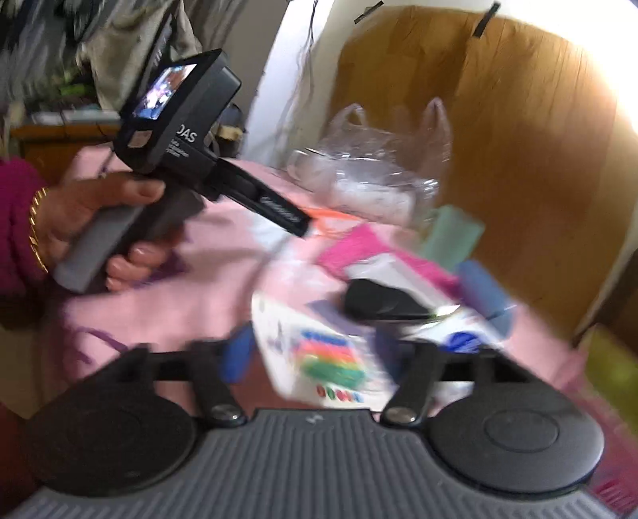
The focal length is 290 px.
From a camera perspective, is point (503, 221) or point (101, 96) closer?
point (503, 221)

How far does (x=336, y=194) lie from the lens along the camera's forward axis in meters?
0.544

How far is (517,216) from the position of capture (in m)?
0.438

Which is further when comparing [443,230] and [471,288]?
[443,230]

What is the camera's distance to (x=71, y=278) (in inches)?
6.07

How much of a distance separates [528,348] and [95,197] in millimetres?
490

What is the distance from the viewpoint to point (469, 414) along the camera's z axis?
5.1cm

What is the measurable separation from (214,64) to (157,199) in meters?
0.090

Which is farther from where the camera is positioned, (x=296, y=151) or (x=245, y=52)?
(x=245, y=52)

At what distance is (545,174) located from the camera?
1.259ft

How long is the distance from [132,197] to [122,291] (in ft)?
0.287

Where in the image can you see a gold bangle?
(33,240)

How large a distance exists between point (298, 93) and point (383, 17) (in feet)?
1.112

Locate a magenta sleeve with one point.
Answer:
(14,224)

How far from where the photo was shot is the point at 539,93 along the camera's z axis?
35.7 cm

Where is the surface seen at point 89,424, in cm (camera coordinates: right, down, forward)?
(-4.7, 3.6, 4.2)

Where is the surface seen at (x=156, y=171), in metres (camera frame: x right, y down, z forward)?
(-0.098, -0.053, 0.165)

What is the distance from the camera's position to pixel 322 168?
549mm

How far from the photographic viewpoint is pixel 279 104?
2.708 feet
